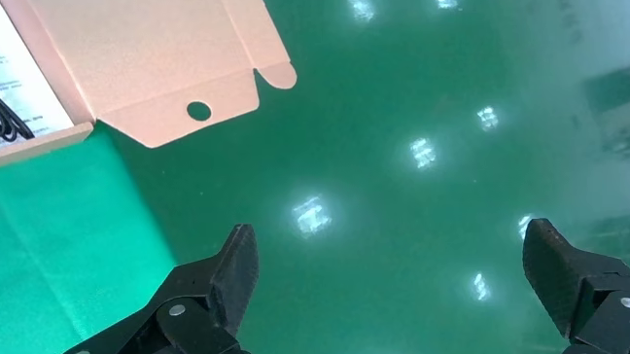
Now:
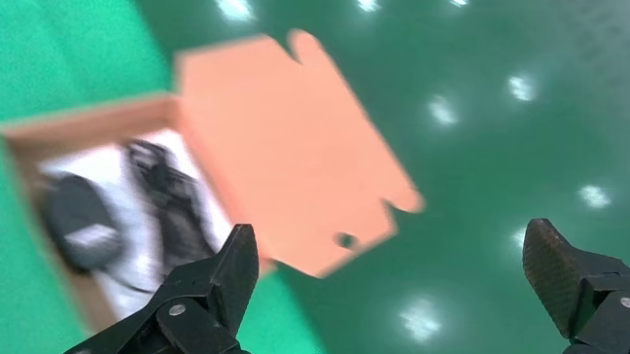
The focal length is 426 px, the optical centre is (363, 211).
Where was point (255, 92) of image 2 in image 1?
out of view
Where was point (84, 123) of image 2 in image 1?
out of view
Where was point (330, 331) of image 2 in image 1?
[169, 213]
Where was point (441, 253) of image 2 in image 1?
[315, 147]
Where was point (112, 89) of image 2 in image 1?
out of view
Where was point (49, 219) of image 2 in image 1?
out of view
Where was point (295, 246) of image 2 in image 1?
[131, 109]
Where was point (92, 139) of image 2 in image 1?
out of view
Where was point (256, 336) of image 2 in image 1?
[67, 210]
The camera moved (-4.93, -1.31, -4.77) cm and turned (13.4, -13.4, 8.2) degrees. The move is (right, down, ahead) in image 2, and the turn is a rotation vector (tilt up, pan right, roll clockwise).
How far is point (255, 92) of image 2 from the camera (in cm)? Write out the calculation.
Same point in image 1: out of view, so can't triangulate
Depth by eye ≈ 58.0 cm
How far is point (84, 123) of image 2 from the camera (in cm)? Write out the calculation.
Same point in image 1: out of view, so can't triangulate
Depth by eye ≈ 46.7 cm
